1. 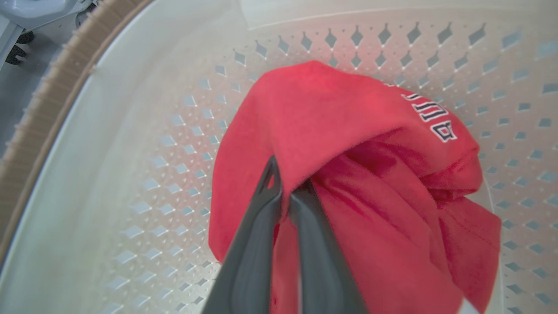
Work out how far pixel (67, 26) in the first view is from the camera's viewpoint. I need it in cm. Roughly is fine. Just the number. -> 35
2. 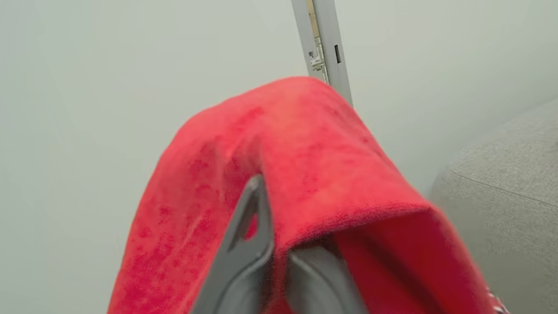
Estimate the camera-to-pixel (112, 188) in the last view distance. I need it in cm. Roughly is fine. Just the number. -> 69
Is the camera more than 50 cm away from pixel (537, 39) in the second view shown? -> yep
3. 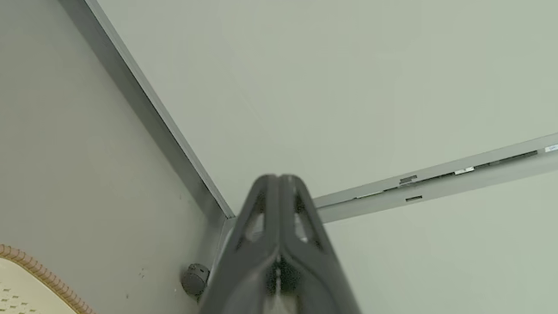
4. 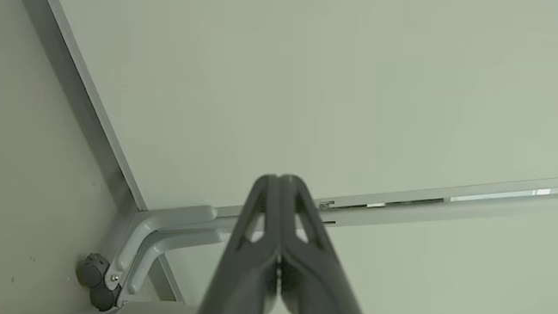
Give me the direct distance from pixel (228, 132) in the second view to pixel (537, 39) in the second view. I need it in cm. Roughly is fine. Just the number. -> 115
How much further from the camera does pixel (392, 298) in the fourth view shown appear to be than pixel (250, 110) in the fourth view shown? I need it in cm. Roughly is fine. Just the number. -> 26
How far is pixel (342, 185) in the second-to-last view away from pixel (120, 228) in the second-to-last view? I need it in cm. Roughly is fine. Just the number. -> 45
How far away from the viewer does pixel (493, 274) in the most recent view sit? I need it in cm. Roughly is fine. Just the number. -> 98
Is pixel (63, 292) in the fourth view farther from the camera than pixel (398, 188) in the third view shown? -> nope
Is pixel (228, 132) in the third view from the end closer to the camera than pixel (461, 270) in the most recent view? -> yep
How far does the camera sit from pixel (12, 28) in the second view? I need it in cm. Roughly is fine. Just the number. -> 58
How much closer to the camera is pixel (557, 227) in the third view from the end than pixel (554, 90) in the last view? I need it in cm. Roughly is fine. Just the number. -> 28
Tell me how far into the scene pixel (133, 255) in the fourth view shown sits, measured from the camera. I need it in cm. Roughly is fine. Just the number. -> 86
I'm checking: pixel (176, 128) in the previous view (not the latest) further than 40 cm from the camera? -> yep
